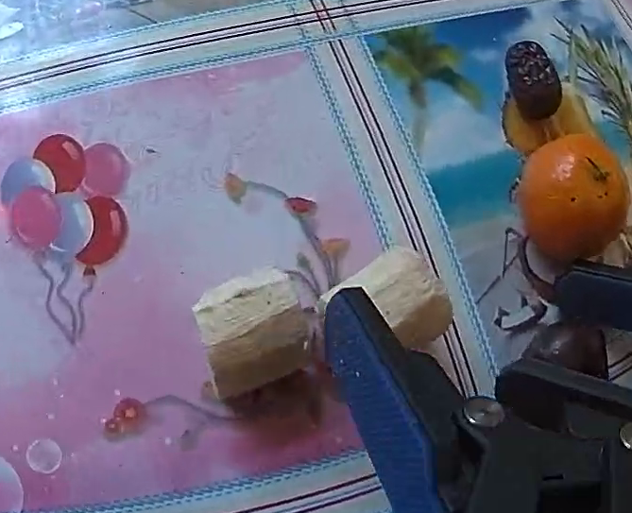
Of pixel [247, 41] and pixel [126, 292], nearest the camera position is pixel [126, 292].
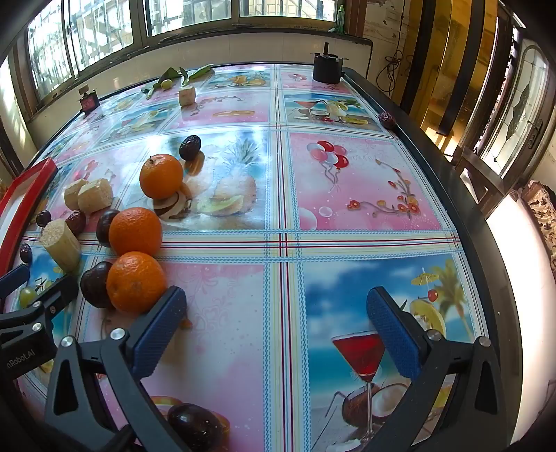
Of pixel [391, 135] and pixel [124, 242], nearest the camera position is pixel [124, 242].
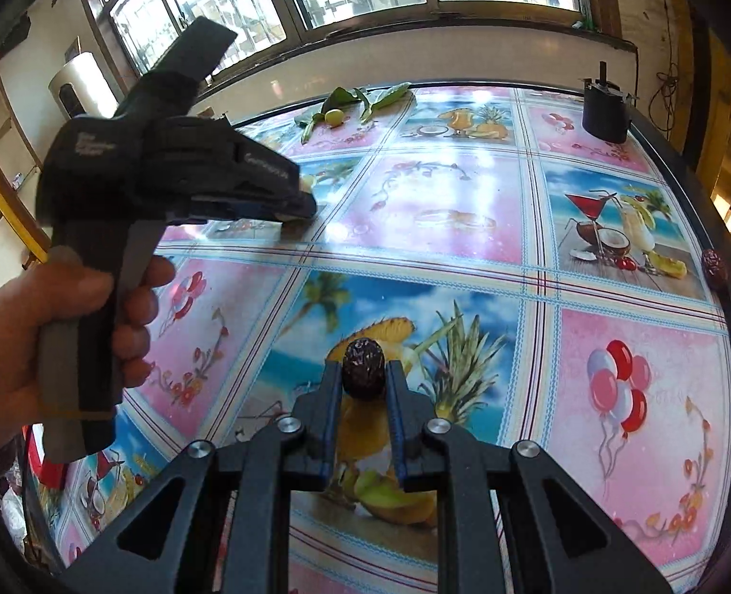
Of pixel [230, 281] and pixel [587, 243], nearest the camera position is pixel [587, 243].
